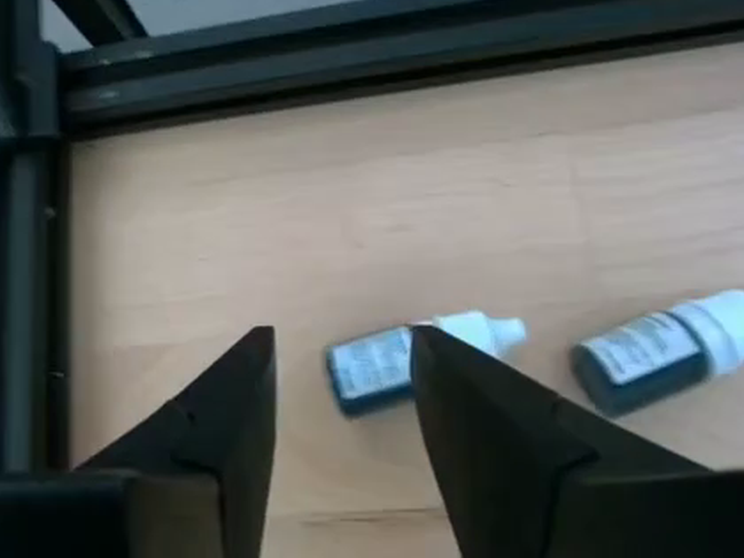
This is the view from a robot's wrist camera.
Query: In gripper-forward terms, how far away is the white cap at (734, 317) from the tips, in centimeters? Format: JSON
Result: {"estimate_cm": 2.0}
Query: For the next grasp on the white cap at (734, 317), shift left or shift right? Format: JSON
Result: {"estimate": "right"}
